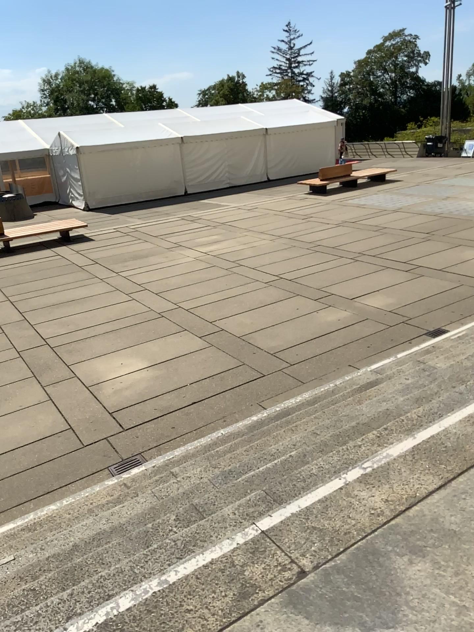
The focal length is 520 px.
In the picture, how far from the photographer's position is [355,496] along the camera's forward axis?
7.34 ft

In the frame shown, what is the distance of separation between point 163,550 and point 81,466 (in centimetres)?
258

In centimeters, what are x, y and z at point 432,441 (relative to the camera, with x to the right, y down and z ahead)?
(96, 65, 256)

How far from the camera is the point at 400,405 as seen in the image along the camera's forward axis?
3.45m

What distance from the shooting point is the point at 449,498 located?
7.07 feet

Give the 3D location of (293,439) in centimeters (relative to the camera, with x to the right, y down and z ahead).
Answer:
(38, 87, 347)

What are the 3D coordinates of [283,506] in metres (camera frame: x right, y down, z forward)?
(0.21, 0.86, 2.27)

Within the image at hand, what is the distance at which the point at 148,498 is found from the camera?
10.3 feet

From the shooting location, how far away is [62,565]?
2.44 m

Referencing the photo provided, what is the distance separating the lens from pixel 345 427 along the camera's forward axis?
11.1 ft

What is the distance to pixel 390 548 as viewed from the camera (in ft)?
6.38

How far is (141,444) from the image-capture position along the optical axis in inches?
192

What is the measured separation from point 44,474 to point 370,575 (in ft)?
11.2

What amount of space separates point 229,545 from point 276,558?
190mm

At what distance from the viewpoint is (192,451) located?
421 cm
